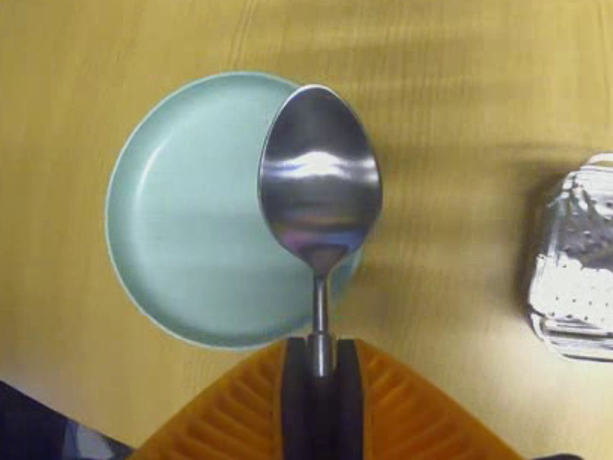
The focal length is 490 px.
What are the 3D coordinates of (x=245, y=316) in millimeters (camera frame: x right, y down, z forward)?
(-40, 67, 322)

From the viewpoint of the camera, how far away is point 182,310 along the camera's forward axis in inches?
13.25

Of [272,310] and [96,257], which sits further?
[96,257]

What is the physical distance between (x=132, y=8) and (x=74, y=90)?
10.6 cm

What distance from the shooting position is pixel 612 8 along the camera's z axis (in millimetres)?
255

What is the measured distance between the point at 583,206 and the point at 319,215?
18.6 centimetres

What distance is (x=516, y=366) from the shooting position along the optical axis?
266mm

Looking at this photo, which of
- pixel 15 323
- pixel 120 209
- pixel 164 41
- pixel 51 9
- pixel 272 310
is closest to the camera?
pixel 272 310

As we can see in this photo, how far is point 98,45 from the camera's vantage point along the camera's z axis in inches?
16.10

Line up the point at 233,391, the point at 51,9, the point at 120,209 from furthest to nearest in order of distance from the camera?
1. the point at 51,9
2. the point at 120,209
3. the point at 233,391

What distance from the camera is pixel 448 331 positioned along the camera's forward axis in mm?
283

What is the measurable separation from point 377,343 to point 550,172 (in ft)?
0.521

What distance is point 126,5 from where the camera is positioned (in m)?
0.405

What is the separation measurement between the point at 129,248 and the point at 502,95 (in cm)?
28.6

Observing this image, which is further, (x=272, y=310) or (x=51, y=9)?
(x=51, y=9)

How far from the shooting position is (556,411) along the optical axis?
0.254 meters

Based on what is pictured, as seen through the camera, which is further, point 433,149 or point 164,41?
point 164,41

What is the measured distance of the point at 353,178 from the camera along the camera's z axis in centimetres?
13.9

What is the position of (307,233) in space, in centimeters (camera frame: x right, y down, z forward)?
(0.0, 0.1, 14.2)

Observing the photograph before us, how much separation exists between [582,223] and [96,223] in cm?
35.4

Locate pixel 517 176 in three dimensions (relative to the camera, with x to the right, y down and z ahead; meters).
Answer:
(0.126, -0.033, 0.274)

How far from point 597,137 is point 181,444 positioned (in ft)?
0.929

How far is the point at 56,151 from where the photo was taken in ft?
1.342
